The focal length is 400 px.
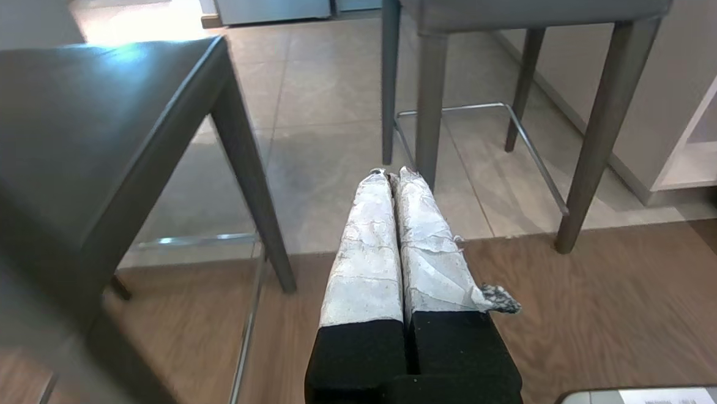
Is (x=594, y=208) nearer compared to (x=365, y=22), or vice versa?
(x=594, y=208)

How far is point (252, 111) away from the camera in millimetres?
1559

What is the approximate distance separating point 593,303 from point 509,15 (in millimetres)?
627

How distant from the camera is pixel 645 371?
0.743 metres

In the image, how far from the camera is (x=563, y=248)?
3.096 feet

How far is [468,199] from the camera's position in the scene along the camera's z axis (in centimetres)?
111.9

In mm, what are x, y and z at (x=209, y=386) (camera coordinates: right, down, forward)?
(-290, 359, 763)

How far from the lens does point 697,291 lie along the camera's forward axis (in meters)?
0.860

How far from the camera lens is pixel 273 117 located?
1504 millimetres

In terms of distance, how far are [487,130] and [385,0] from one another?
625 mm

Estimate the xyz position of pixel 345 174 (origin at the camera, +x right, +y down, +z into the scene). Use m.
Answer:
(-0.039, -0.086, 1.229)

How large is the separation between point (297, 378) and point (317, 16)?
2.049 meters

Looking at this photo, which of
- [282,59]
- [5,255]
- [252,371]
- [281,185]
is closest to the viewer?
[5,255]

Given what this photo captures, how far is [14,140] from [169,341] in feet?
1.980

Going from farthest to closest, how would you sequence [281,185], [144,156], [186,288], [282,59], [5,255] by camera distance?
[282,59] → [281,185] → [186,288] → [144,156] → [5,255]

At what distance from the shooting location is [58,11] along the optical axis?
109.7 centimetres

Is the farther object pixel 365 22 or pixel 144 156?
pixel 365 22

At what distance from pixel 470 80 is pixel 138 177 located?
154.8 cm

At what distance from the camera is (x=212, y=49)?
483 millimetres

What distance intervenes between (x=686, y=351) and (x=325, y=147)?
3.467 ft

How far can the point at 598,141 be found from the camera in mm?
753

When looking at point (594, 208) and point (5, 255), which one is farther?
point (594, 208)

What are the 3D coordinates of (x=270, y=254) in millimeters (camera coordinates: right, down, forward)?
(-174, 104, 786)
